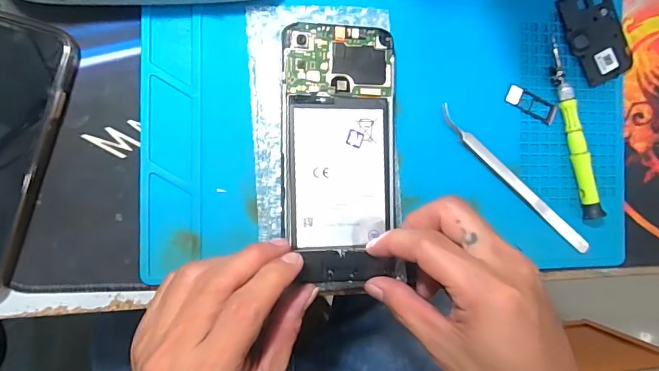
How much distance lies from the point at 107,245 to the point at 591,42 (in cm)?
36.0

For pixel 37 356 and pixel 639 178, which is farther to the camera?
pixel 37 356

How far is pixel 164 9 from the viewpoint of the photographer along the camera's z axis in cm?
26.2

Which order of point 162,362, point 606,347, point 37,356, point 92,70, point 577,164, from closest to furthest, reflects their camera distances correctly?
1. point 162,362
2. point 92,70
3. point 577,164
4. point 37,356
5. point 606,347

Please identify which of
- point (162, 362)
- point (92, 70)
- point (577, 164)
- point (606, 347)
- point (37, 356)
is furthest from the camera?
point (606, 347)

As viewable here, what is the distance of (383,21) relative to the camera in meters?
0.284

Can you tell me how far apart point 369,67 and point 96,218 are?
0.636 ft

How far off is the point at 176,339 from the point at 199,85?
15.0 cm

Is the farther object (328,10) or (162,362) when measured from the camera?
(328,10)

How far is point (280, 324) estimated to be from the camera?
245 millimetres

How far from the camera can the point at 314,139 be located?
0.264 m

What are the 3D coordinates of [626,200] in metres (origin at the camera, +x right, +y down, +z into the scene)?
(0.228, 0.011, 0.325)

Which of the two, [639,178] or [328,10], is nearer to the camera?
[328,10]

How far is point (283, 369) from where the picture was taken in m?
0.246

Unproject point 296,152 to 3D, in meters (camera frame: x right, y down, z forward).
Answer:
(-0.021, -0.021, 0.261)

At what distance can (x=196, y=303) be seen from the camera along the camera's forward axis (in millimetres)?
218

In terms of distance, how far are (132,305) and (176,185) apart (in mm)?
79

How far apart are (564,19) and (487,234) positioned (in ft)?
0.613

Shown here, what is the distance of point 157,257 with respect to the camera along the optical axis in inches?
10.25

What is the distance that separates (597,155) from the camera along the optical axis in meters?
0.316

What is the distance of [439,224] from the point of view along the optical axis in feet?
0.792

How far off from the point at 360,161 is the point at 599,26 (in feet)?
0.686

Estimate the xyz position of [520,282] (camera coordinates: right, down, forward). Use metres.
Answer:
(0.096, 0.049, 0.213)
